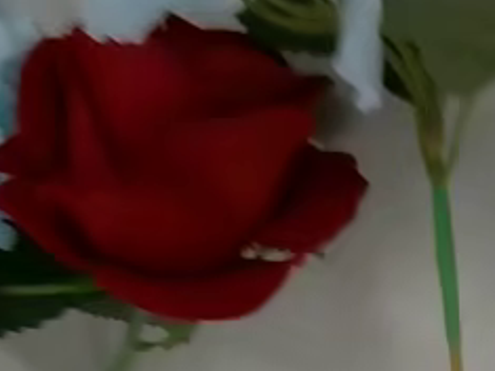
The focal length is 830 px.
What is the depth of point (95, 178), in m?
0.19
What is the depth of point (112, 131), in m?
0.19
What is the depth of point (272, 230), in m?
0.21
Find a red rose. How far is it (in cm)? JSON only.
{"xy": [180, 171], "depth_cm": 18.8}
